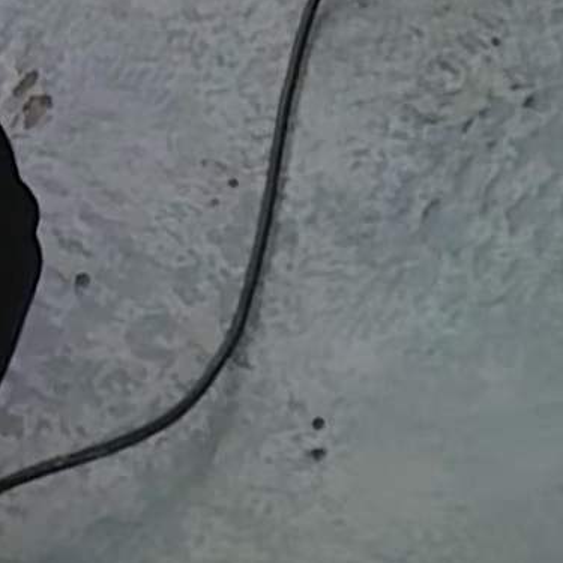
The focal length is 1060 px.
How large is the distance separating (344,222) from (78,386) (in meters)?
0.183

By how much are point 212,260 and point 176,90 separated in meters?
0.109

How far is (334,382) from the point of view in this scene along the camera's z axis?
62.5 cm

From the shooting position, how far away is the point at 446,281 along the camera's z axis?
637mm

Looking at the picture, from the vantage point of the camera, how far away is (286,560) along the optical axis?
609 millimetres

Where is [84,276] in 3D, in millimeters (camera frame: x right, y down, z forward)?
(-116, -3, 623)

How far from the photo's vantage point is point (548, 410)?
632 millimetres

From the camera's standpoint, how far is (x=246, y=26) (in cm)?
65.5

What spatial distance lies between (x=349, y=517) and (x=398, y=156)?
0.696 ft

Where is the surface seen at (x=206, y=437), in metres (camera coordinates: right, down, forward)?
(-0.043, 0.088, 0.612)

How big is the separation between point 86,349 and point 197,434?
81mm

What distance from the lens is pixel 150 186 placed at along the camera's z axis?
63.3cm

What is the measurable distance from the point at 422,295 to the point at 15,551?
27.3 centimetres

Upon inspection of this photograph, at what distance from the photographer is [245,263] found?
0.627 meters

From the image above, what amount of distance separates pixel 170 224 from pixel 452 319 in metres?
0.176

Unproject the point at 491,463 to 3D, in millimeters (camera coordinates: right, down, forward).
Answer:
(119, 102, 624)

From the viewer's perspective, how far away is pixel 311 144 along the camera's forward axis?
25.29 inches

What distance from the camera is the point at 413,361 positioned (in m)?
0.633
